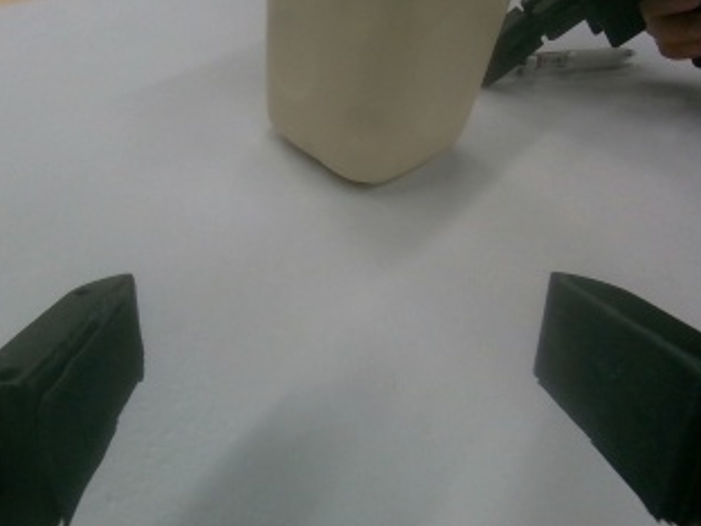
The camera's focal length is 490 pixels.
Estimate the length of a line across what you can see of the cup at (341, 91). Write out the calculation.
Actual size: about 9.5 cm
Edges: (268, 91), (477, 91)
Size in pixels = 477 - 268 = 209 px
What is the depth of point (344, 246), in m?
0.202
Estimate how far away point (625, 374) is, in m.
0.074
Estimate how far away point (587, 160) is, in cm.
25.6
